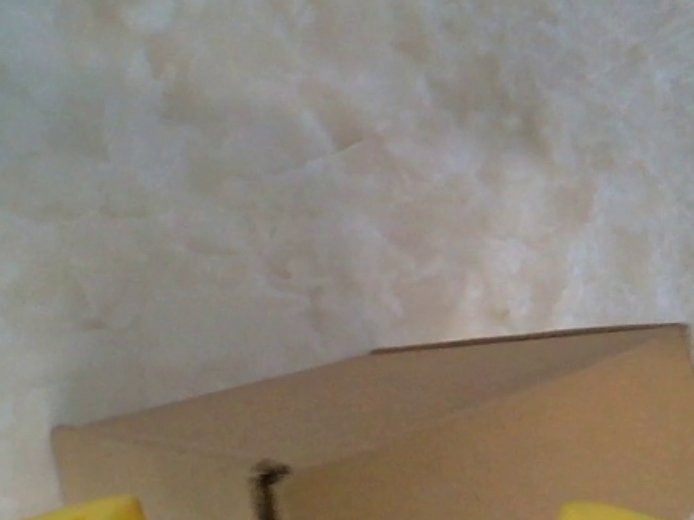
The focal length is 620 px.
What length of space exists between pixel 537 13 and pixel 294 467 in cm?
43.1

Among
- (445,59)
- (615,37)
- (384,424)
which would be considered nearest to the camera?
(384,424)

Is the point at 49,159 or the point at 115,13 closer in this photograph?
the point at 49,159

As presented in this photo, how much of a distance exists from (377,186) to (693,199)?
1.211 ft

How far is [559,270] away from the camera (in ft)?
1.358

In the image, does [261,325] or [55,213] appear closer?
[55,213]

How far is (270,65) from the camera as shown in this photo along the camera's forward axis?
30.3 centimetres

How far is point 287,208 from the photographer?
0.293 metres

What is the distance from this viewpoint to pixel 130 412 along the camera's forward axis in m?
0.233

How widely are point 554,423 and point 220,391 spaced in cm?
14.9

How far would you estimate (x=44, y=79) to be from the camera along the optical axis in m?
0.238

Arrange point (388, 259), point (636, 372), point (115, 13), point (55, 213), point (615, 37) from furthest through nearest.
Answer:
point (615, 37) > point (388, 259) > point (115, 13) > point (55, 213) > point (636, 372)

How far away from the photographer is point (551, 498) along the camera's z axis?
0.139m

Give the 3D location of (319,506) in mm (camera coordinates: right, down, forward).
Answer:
(-5, 43, 104)

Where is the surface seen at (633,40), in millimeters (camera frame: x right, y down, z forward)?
(242, -185, 534)

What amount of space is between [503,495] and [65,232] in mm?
183

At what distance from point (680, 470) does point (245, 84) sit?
23.4cm

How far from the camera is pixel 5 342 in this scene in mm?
212

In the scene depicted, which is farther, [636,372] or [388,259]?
[388,259]

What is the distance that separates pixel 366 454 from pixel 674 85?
1.892ft

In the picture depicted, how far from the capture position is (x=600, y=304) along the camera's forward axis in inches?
17.15

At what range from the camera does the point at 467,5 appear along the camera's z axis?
0.404m

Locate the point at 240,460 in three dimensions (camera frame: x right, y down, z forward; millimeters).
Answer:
(-20, 38, 116)
